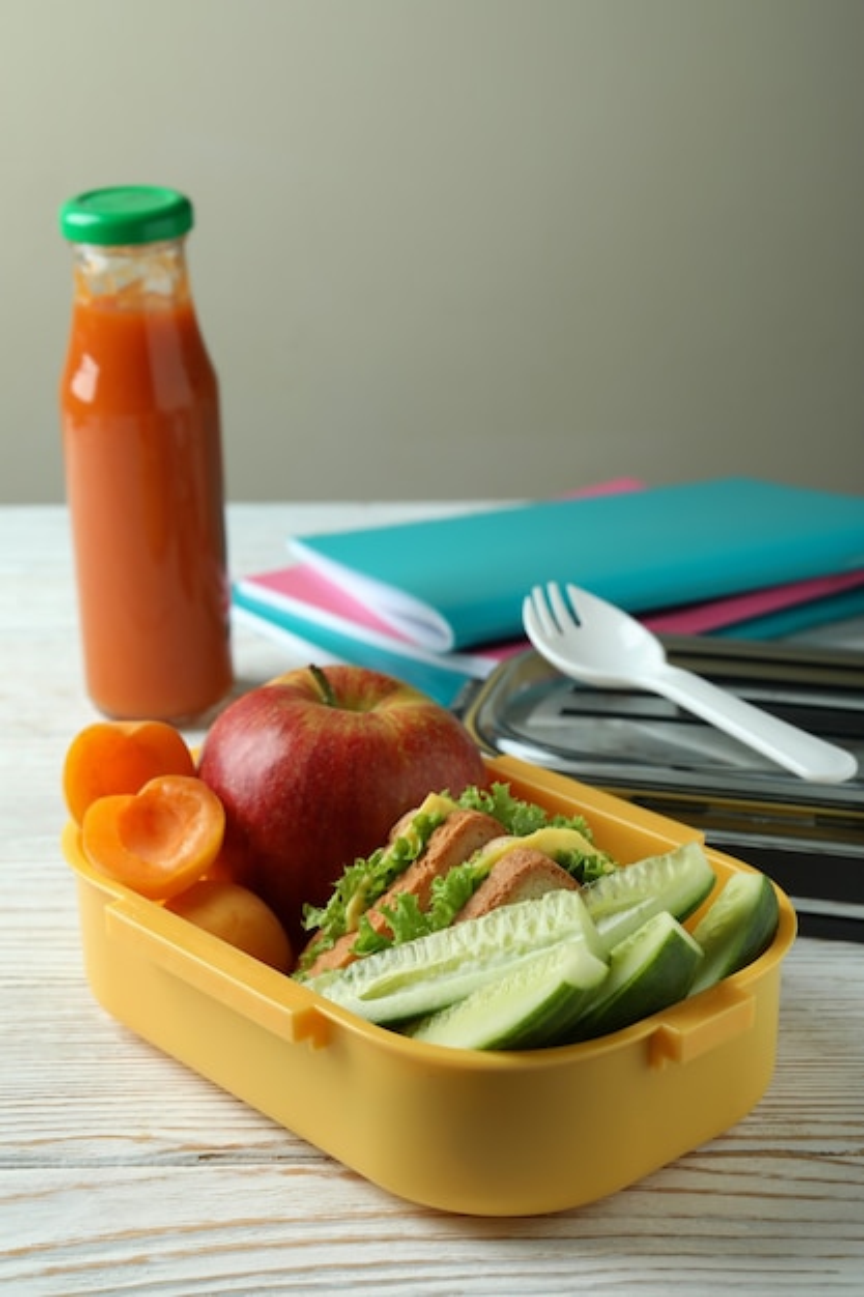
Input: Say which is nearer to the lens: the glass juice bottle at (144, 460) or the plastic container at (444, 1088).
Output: Comparing the glass juice bottle at (144, 460) and the plastic container at (444, 1088), the smaller distance from the camera belongs to the plastic container.
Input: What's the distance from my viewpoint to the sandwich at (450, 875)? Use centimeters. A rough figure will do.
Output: The camera is separated from the sandwich at (450, 875) by 70 cm.
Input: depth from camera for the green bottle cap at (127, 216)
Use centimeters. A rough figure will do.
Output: Looking through the camera, the green bottle cap at (127, 216) is about 92 cm away.
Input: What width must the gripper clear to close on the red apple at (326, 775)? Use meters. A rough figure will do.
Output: The span of the red apple at (326, 775) from edge to edge is 0.07 m.
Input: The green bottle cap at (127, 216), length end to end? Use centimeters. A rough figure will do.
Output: The real-world length of the green bottle cap at (127, 216) comes to approximately 4 cm.
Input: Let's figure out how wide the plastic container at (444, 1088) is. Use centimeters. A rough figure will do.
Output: Side to side, the width of the plastic container at (444, 1088) is about 11 cm.
